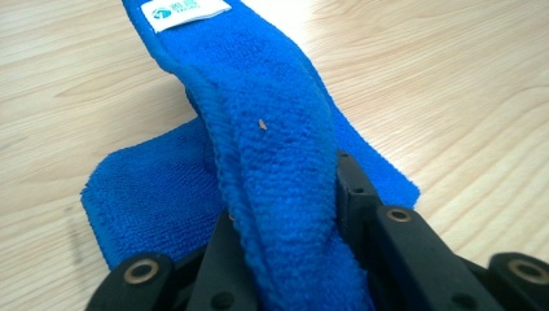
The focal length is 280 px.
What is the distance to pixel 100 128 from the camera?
0.159m

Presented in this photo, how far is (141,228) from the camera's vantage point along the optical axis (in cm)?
10.0

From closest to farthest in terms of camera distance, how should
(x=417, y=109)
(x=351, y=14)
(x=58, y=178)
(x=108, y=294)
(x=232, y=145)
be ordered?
(x=108, y=294) → (x=232, y=145) → (x=58, y=178) → (x=417, y=109) → (x=351, y=14)

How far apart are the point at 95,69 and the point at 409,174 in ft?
0.680

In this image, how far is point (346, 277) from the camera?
75 millimetres

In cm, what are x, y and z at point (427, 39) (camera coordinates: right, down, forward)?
(12.1, -9.2, 22.1)

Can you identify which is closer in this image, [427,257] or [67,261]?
[427,257]

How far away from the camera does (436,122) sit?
0.568ft

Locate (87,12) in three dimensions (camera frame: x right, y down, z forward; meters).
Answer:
(-0.149, -0.114, 0.221)

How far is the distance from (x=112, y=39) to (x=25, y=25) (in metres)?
0.069

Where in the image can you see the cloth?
[279,195]

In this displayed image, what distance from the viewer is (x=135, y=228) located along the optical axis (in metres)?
0.100

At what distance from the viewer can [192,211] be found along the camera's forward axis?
10.9cm

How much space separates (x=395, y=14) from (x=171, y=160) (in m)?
0.221

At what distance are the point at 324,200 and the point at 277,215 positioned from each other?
0.016 m

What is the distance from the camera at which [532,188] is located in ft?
0.493

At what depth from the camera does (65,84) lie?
0.177 m

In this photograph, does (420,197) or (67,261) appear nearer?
(67,261)
